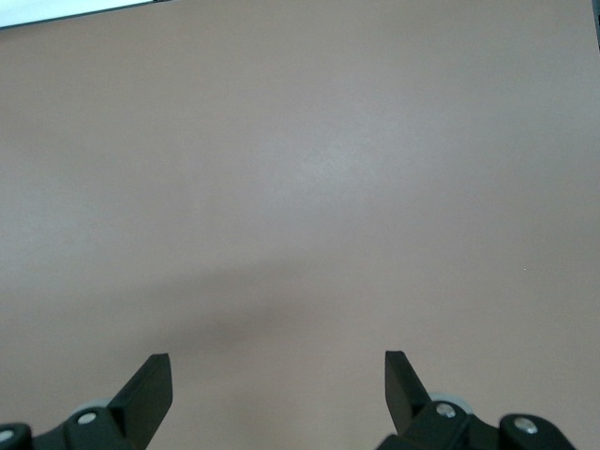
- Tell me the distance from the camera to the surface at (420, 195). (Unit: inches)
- 25 inches
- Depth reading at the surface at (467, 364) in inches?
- 26 inches
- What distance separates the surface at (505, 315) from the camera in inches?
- 26 inches
